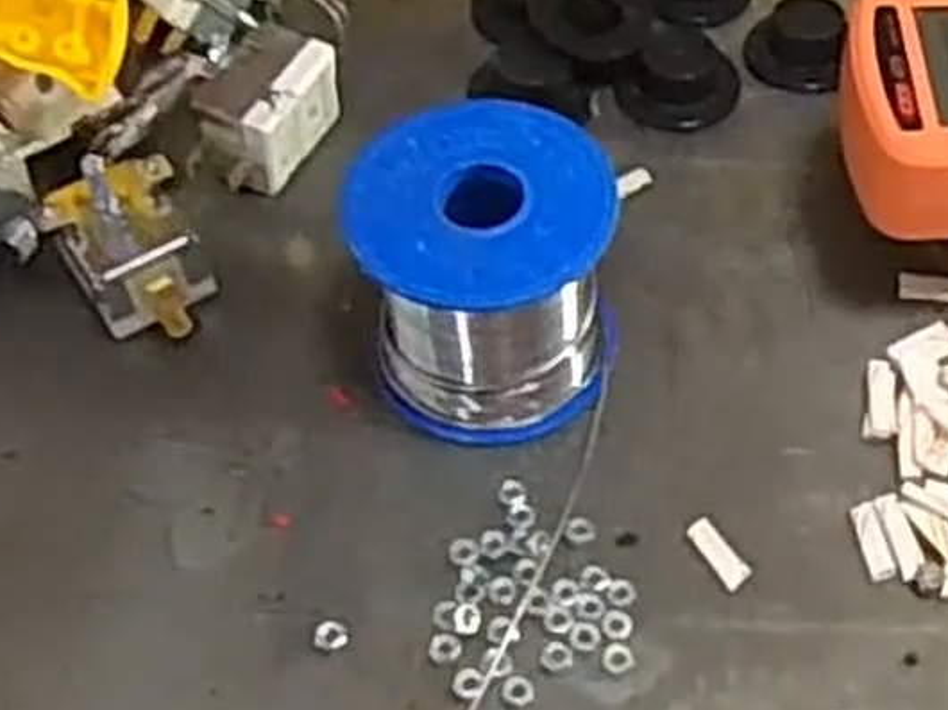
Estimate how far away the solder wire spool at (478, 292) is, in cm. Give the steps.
Opposite edges: (478, 99), (478, 444)
Actual size ≈ 8.6 cm
Apparent size = 444 - 99 = 345 px
Focal length ≈ 1400 px
Distance = focal length * actual size / apparent size = 1400 * 8.6 / 345 = 34.9 cm
